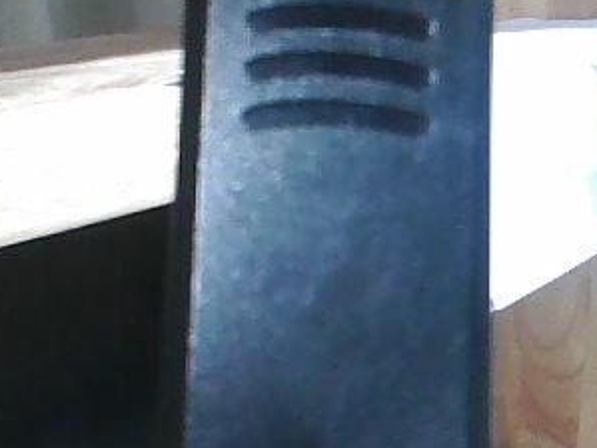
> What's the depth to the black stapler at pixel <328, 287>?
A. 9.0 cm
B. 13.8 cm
A
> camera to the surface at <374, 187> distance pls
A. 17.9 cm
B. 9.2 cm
B
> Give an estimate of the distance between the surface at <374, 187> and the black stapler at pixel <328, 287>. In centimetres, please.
1.0 cm
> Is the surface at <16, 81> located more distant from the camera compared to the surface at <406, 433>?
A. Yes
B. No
A
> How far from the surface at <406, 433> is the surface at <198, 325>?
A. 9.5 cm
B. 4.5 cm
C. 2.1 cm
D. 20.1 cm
C
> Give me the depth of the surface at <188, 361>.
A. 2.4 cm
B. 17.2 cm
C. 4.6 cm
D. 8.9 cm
D
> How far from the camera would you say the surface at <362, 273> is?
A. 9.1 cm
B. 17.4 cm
A
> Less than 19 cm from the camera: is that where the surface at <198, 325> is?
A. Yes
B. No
A
